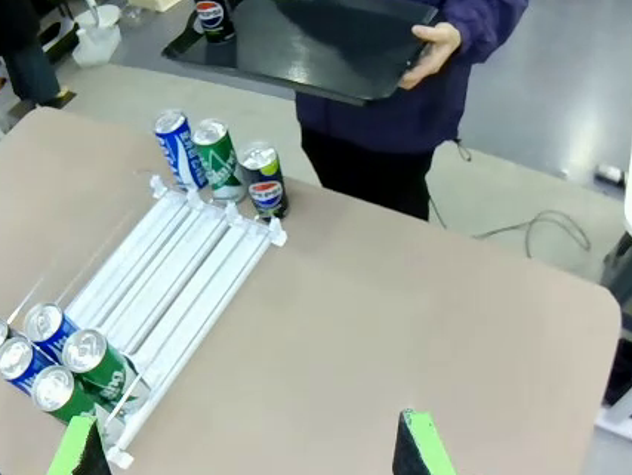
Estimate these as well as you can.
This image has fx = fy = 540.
point (x=133, y=175) distance to camera (centimeters) = 87
which nearer point (x=14, y=70) or point (x=0, y=323) = point (x=0, y=323)
dist point (x=14, y=70) to point (x=157, y=244) (centimeters) = 202
